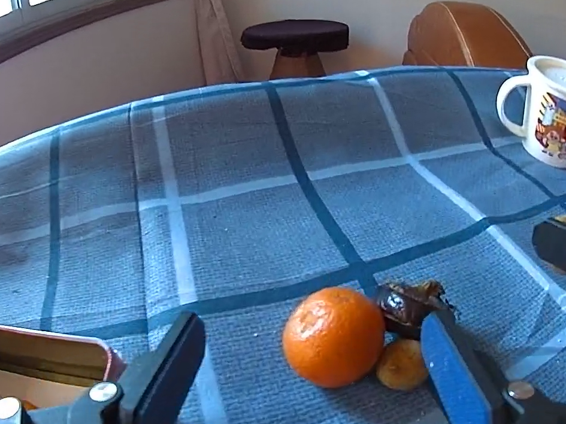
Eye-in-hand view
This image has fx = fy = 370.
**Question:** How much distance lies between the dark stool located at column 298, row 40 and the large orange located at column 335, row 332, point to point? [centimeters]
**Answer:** Approximately 186.3 centimeters.

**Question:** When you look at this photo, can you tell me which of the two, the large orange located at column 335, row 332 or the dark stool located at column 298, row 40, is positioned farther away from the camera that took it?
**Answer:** The dark stool.

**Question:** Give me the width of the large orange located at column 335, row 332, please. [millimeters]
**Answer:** Approximately 44 millimeters.

